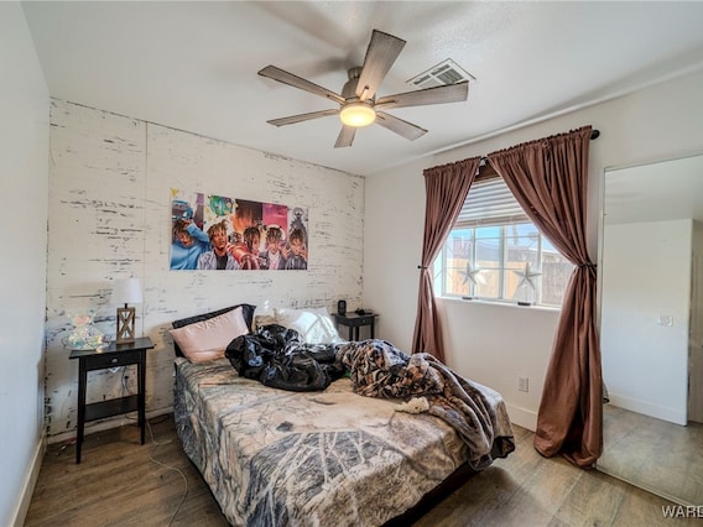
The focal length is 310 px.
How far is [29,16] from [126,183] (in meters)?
1.25

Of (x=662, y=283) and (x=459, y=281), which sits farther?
(x=459, y=281)

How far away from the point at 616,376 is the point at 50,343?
4.24 m

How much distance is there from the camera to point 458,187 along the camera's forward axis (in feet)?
10.5

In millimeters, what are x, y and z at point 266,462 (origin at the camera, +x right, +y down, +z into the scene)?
(-373, 863, 1309)

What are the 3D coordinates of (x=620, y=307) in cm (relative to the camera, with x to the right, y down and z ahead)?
(194, 32, 233)

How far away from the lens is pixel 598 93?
228 cm

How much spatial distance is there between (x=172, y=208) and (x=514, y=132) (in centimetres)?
322

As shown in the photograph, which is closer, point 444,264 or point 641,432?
point 641,432

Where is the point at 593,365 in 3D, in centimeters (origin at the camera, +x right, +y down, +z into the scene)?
(172, 73, 229)

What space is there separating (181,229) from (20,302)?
1.39 metres

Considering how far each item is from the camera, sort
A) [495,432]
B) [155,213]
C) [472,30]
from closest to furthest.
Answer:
[472,30] → [495,432] → [155,213]

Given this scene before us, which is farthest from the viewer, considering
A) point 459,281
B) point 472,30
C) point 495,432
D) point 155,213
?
point 459,281

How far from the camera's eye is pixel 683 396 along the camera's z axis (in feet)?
7.01

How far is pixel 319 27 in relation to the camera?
161 cm

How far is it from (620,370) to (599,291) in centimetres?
58

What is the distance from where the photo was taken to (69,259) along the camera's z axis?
2.31 m

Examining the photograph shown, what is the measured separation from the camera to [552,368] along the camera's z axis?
8.16ft

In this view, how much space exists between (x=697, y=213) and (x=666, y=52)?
1.01 m

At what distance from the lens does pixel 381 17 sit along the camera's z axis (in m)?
1.56

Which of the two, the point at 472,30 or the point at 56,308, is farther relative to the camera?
the point at 56,308

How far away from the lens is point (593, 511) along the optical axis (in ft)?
6.14

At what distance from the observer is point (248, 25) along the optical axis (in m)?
1.60
